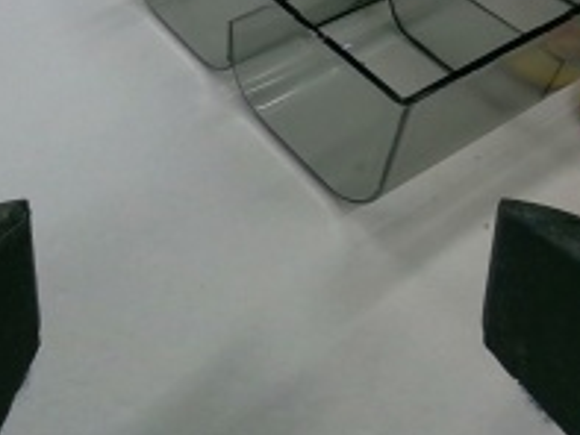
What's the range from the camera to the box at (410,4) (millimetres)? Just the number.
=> 212
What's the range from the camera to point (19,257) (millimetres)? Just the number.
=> 78
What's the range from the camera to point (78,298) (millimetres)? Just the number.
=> 148
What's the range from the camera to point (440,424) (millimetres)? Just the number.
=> 139
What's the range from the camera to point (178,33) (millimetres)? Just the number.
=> 204
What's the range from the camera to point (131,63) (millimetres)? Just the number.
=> 197
